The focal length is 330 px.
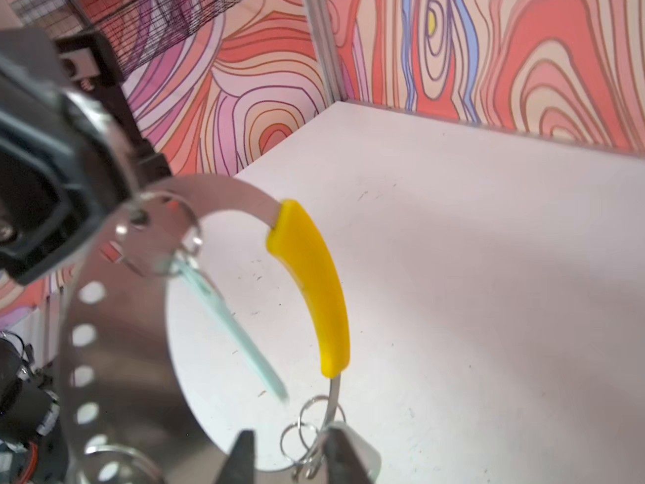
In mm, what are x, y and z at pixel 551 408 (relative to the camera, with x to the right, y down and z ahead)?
(179, 124, 279)

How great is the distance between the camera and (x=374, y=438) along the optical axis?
0.960ft

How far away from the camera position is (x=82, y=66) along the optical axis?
12.4 cm

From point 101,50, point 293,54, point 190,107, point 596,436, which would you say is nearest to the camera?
point 101,50

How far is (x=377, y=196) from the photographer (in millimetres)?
524

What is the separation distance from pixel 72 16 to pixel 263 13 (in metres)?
0.35

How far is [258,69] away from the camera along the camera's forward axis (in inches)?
28.32

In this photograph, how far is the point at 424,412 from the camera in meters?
0.30

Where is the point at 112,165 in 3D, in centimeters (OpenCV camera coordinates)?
(-4.1, -1.4, 6.1)

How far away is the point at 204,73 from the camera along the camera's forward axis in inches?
25.83

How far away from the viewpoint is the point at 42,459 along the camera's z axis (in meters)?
0.35

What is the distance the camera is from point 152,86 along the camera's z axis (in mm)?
610

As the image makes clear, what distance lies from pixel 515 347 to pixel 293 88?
2.202ft

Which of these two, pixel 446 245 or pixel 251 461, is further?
pixel 446 245

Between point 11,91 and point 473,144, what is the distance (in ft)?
1.89

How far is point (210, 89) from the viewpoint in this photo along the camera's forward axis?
26.55 inches

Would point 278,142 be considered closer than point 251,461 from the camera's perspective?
No

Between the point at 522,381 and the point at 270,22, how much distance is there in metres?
0.73

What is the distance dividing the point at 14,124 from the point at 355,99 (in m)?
0.82

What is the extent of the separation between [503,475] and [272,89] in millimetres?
735

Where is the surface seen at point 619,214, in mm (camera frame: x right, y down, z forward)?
(309, -25, 389)

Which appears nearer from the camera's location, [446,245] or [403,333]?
[403,333]

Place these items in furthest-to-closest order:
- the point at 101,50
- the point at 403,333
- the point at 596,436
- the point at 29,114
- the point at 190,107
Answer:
1. the point at 190,107
2. the point at 403,333
3. the point at 596,436
4. the point at 101,50
5. the point at 29,114
